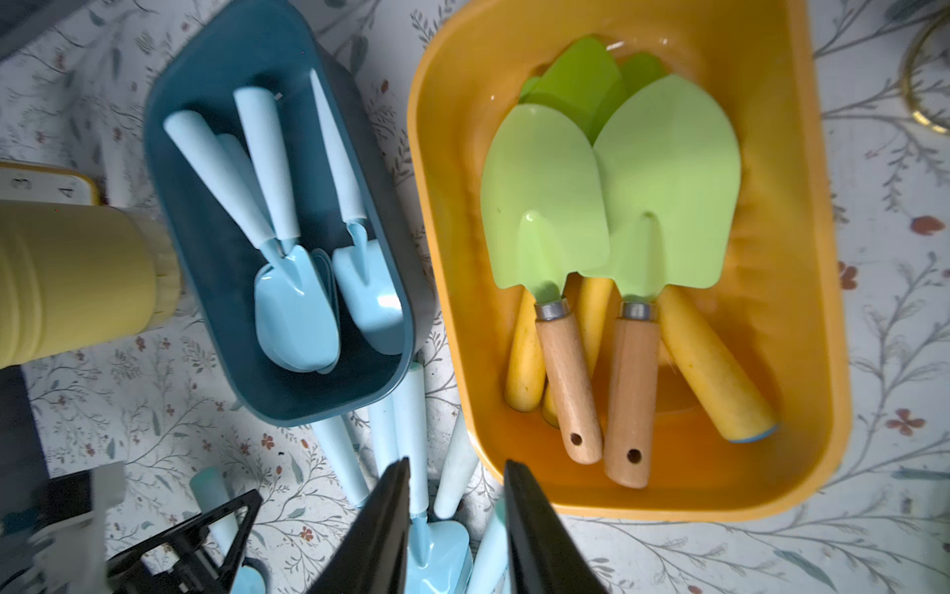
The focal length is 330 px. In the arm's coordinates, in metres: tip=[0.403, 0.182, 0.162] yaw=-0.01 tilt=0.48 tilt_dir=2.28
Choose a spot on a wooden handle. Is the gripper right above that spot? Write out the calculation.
Wooden handle: at (628, 448)
Going straight down, the gripper lands at: (524, 358)
Gap right in the image ≈ 0.057 m
Gap up in the image ≈ -0.030 m
Image right, in the arm's axes = (cos(yaw), sin(yaw)) = (cos(-0.01), sin(-0.01)) = (1.000, -0.010)
Image up, in the arm's axes = (-sin(yaw), cos(yaw)) = (0.010, 1.000)
Move = gap right × image right + gap up × image up = 0.057 × (1.000, -0.010) + (-0.030) × (0.010, 1.000) = (0.057, -0.031) m
Goal = tip + move = (0.403, 0.182) + (0.057, -0.031) = (0.460, 0.151) m
Distance to move = √(0.057² + (-0.031)²) = 0.065 m
Lined up (within 0.02 m)? 0.065 ≥ 0.02, so no
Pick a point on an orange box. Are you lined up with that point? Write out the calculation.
Orange box: at (737, 46)
Going straight down, the gripper lands at: (524, 358)
Gap right in the image ≈ 0.095 m
Gap up in the image ≈ 0.150 m
Image right, in the arm's axes = (cos(yaw), sin(yaw)) = (cos(-0.01), sin(-0.01)) = (1.000, -0.010)
Image up, in the arm's axes = (-sin(yaw), cos(yaw)) = (0.010, 1.000)
Move = gap right × image right + gap up × image up = 0.095 × (1.000, -0.010) + 0.150 × (0.010, 1.000) = (0.097, 0.149) m
Goal = tip + move = (0.403, 0.182) + (0.097, 0.149) = (0.500, 0.331) m
Distance to move = √(0.097² + 0.149²) = 0.178 m
Lined up (within 0.02 m)? 0.178 ≥ 0.02, so no
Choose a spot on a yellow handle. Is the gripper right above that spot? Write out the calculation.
Yellow handle: at (743, 417)
Going straight down, the gripper lands at: (524, 358)
Gap right in the image ≈ 0.108 m
Gap up in the image ≈ -0.012 m
Image right, in the arm's axes = (cos(yaw), sin(yaw)) = (cos(-0.01), sin(-0.01)) = (1.000, -0.010)
Image up, in the arm's axes = (-sin(yaw), cos(yaw)) = (0.010, 1.000)
Move = gap right × image right + gap up × image up = 0.108 × (1.000, -0.010) + (-0.012) × (0.010, 1.000) = (0.108, -0.013) m
Goal = tip + move = (0.403, 0.182) + (0.108, -0.013) = (0.511, 0.169) m
Distance to move = √(0.108² + (-0.013)²) = 0.109 m
Lined up (within 0.02 m)? 0.109 ≥ 0.02, so no
